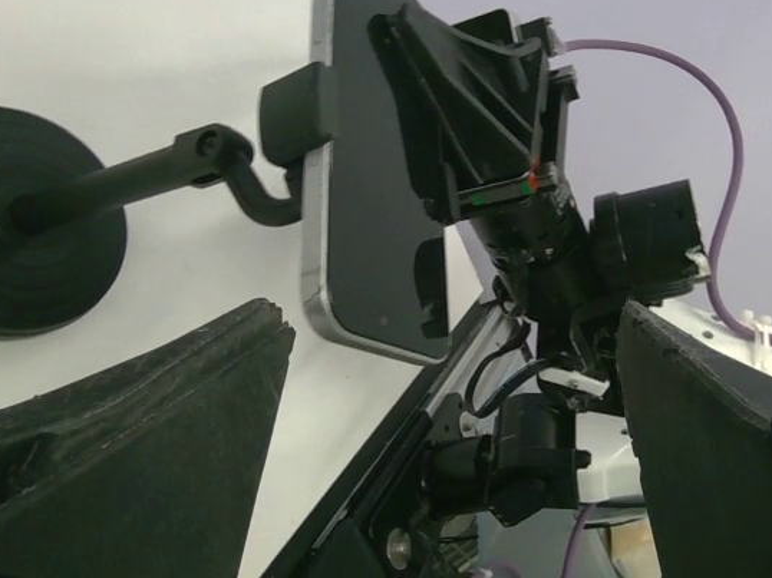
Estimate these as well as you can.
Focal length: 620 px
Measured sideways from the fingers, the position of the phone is 1 inch left.
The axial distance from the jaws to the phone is 1 inch.
